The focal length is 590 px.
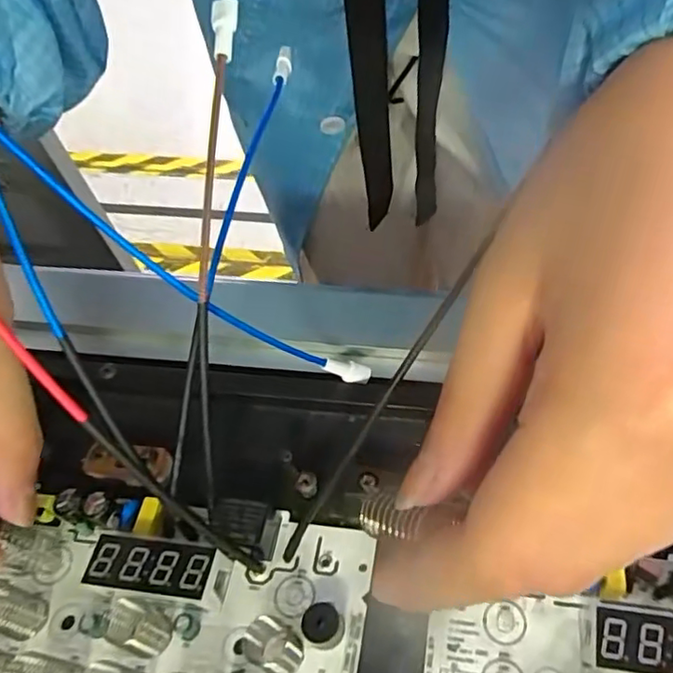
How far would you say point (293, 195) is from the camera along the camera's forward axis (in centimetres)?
56.3

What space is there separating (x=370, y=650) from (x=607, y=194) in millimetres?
156

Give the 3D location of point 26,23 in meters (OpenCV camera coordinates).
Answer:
(-0.115, -0.118, 0.239)

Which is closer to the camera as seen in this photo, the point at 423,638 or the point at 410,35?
the point at 423,638

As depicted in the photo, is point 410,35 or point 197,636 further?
point 410,35

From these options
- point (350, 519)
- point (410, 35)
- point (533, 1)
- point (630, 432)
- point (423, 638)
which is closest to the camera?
point (630, 432)

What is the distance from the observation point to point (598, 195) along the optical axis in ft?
0.333

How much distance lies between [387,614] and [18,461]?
0.422 ft

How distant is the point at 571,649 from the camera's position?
0.175m

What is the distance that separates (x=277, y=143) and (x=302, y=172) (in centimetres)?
3.2

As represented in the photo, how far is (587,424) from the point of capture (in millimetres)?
88

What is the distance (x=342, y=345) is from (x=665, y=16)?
0.164 m

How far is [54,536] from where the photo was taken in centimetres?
22.4

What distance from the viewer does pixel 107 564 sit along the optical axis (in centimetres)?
19.7

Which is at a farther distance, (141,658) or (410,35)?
(410,35)

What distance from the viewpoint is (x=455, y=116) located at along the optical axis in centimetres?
41.0

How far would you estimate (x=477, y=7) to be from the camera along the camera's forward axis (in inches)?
14.02

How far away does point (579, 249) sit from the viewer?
10.1 centimetres

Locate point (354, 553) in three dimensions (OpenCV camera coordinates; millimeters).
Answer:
(8, 76, 204)

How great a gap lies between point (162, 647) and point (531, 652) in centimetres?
11.9

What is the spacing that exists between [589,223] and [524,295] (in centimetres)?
2.1

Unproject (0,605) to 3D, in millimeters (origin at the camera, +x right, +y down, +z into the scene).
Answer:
(-112, 91, 211)

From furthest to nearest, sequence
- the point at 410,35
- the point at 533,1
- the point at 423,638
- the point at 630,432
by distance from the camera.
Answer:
the point at 410,35 > the point at 533,1 > the point at 423,638 > the point at 630,432
